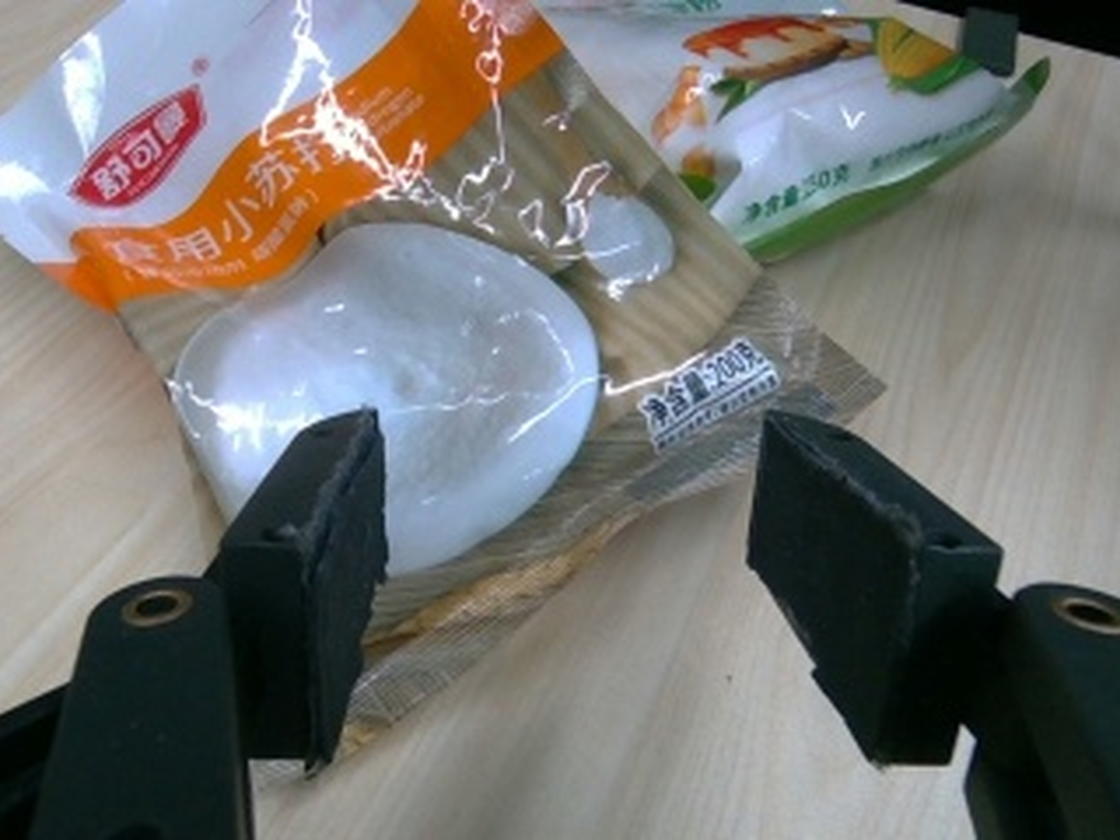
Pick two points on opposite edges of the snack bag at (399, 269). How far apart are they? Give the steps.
Actual size ≈ 12.4 cm
Endpoints: (183, 418), (622, 117)
Size in the image = √((622 − 183)² + (418 − 117)²) = 532 px
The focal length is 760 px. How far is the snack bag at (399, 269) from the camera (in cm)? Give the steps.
Distance from the camera = focal length × actual size / size in the image = 760 × 12.4 / 532 = 17.7 cm
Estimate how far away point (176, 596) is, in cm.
6.7
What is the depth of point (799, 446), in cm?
9.2
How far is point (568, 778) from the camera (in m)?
0.150
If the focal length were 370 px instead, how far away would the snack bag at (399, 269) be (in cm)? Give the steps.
Distance from the camera = focal length × actual size / size in the image = 370 × 12.4 / 532 = 8.6 cm
